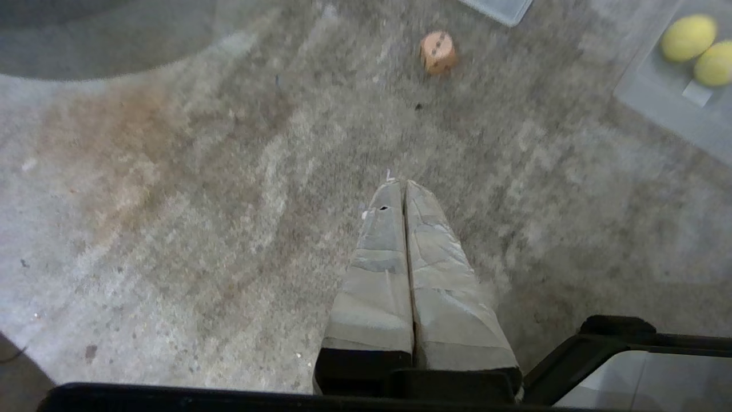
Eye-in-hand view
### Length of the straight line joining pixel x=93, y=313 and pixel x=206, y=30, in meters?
0.529 m

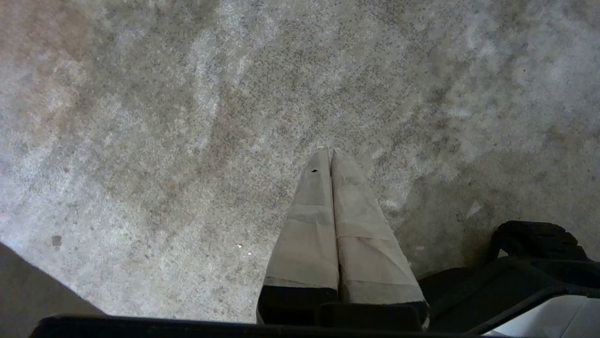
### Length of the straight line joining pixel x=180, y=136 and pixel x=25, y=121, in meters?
0.274 m

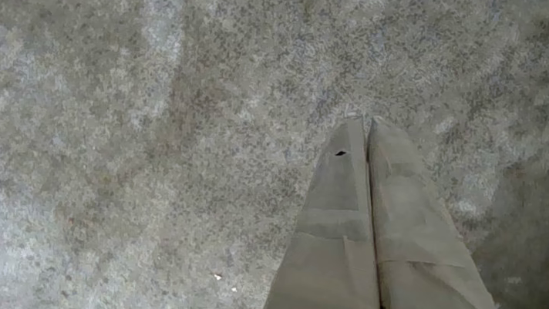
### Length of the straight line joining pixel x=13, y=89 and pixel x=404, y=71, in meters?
0.406 m

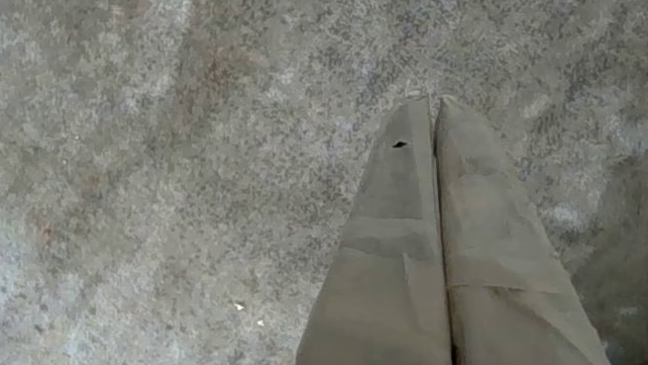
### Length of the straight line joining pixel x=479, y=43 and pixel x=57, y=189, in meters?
0.362 m

